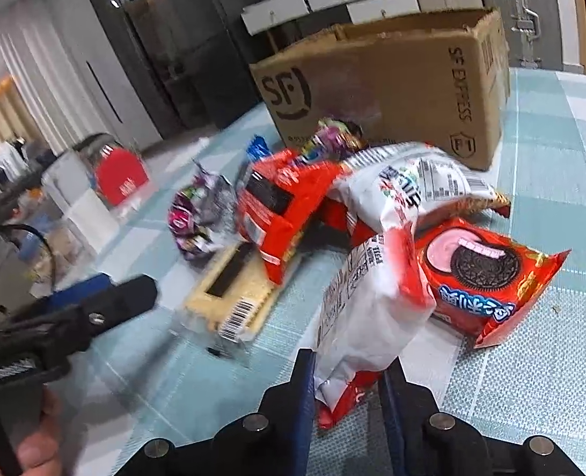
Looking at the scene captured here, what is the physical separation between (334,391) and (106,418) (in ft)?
0.578

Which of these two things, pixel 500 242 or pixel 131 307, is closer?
pixel 500 242

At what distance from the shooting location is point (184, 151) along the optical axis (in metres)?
0.900

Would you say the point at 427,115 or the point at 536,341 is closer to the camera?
the point at 536,341

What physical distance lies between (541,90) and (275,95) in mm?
288

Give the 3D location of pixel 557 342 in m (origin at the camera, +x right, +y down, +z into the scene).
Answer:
(0.107, 0.040, 0.098)

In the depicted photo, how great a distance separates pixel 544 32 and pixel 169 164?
1588 millimetres

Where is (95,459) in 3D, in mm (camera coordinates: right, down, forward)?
(-140, 136, 152)

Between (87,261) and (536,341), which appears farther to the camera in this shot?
(87,261)

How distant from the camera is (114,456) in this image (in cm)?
14.7

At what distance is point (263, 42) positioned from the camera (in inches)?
74.25

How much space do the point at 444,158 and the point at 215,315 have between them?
0.141m

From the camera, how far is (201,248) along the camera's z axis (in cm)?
22.2

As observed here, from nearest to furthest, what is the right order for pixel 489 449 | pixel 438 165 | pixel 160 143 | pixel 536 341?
pixel 489 449, pixel 536 341, pixel 438 165, pixel 160 143

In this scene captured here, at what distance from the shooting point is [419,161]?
14.3cm

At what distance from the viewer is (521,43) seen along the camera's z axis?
40.63 inches

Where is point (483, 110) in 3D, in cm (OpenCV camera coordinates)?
(11.2, -8.3, 16.8)

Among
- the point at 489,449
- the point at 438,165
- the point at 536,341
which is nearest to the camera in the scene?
the point at 489,449

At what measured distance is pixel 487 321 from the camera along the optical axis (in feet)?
0.327

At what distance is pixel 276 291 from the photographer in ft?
0.580

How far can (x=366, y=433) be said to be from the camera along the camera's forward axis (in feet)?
0.352

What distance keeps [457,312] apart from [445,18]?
286mm

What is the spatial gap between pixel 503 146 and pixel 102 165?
2.710 feet
